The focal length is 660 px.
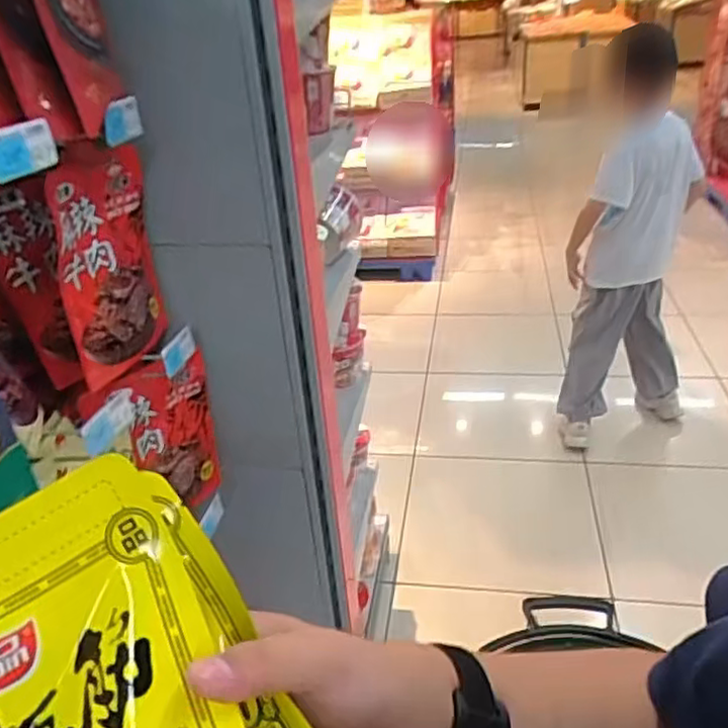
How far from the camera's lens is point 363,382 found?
161.8 centimetres

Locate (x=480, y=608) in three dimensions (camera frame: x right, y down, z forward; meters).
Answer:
(0.347, 0.725, 1.967)

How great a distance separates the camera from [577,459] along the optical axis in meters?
2.55

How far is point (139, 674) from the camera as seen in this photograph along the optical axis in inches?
9.60

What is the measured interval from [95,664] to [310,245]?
3.506ft

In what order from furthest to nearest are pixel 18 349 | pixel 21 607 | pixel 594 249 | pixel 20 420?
pixel 594 249 → pixel 18 349 → pixel 20 420 → pixel 21 607

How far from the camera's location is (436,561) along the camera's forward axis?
88.83 inches

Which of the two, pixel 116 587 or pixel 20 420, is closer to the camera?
pixel 116 587

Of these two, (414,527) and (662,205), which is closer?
(414,527)

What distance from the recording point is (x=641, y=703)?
37.5 cm

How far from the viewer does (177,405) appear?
1.02 metres

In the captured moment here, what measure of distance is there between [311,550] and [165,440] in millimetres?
410

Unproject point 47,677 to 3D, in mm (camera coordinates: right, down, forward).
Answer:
(-124, 123, 259)

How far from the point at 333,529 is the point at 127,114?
2.682 feet

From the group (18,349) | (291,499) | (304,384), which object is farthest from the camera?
(291,499)

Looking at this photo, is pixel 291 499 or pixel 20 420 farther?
pixel 291 499

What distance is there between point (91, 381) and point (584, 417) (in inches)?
84.50

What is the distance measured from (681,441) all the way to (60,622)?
107.76 inches

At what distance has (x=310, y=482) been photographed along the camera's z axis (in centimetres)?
119.5

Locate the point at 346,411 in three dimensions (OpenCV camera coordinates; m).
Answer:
(-0.043, 0.115, 1.615)

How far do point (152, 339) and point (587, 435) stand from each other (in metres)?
2.03

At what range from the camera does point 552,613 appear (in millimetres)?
1342

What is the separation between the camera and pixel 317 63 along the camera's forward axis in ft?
3.93
